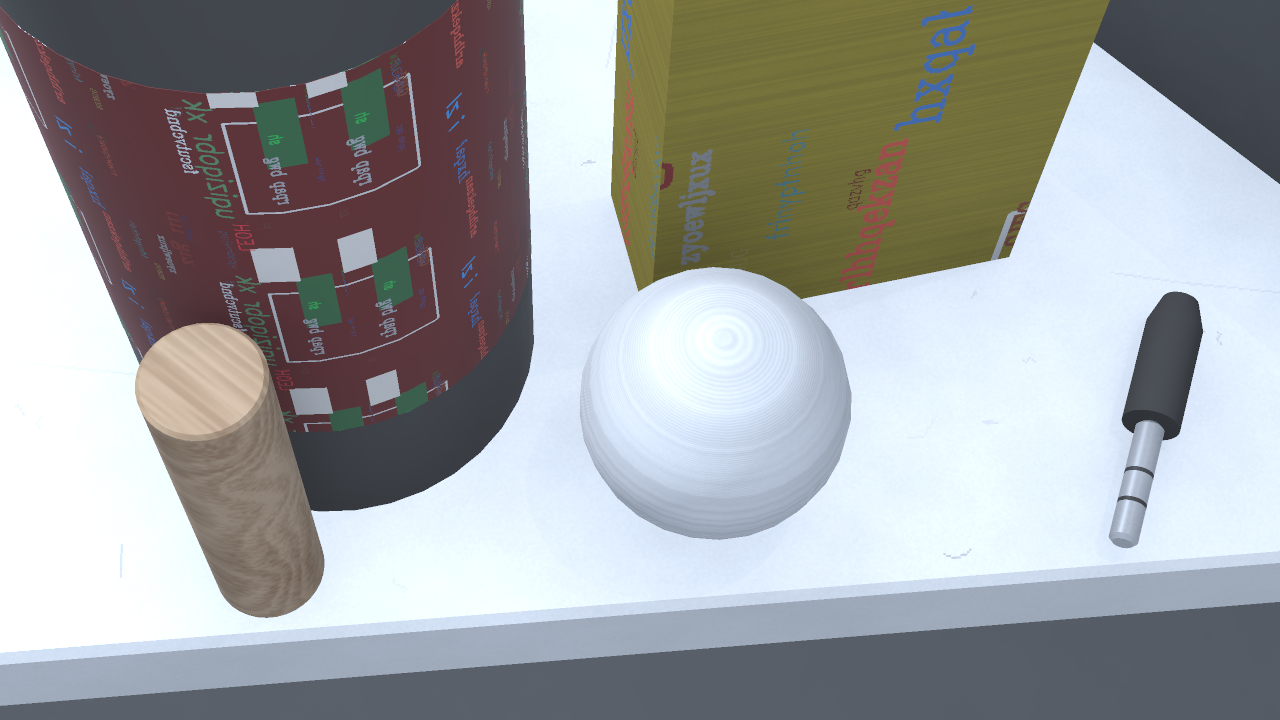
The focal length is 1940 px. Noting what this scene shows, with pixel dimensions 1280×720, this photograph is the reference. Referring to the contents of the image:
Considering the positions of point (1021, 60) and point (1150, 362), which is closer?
point (1021, 60)

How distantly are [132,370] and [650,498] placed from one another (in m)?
0.13

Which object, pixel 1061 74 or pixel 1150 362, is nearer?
pixel 1061 74

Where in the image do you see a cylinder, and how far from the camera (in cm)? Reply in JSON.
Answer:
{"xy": [232, 465], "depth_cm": 34.3}

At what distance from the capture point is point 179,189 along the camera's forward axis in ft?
1.02

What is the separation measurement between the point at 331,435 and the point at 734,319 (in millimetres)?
84

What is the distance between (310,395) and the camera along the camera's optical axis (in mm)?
373

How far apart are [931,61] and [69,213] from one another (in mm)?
208

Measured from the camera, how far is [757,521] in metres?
0.39

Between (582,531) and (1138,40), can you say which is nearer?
(582,531)

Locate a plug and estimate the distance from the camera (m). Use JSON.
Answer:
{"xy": [1155, 404], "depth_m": 0.426}

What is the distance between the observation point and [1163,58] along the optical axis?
0.47m

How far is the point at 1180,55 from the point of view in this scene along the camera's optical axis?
467 millimetres

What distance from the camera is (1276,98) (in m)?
0.45

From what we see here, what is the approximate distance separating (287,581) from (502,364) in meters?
0.06

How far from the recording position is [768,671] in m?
1.29

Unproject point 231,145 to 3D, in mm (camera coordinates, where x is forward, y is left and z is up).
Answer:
(297, 63, 33)

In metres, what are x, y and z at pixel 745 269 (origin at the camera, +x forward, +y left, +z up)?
(0.431, -0.023, 0.020)

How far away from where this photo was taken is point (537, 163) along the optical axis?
1.529 ft
